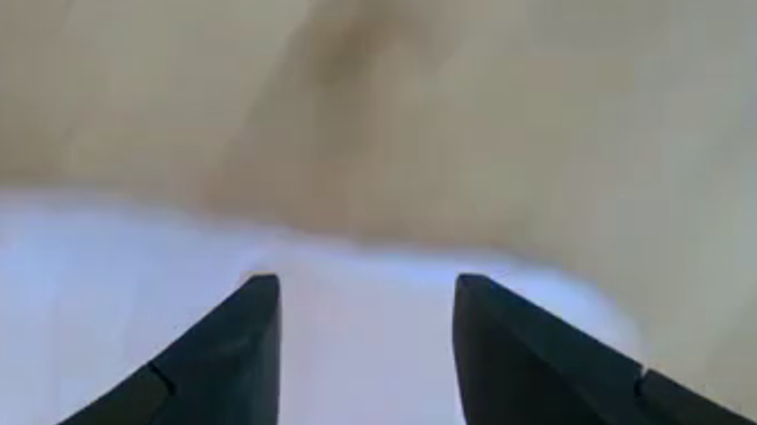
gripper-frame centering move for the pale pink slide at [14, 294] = 99 mm to the left, then 62 mm down.
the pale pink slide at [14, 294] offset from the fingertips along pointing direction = 115 mm.
